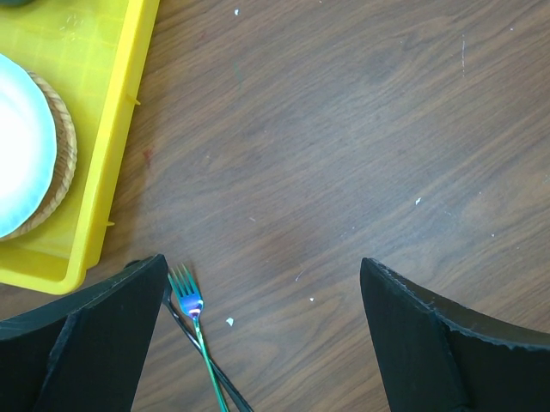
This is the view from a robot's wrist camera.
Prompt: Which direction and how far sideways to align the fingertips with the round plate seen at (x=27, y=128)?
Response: 0.22 m left

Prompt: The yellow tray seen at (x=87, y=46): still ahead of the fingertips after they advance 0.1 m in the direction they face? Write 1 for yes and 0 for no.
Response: 1

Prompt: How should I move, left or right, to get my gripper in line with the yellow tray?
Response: left

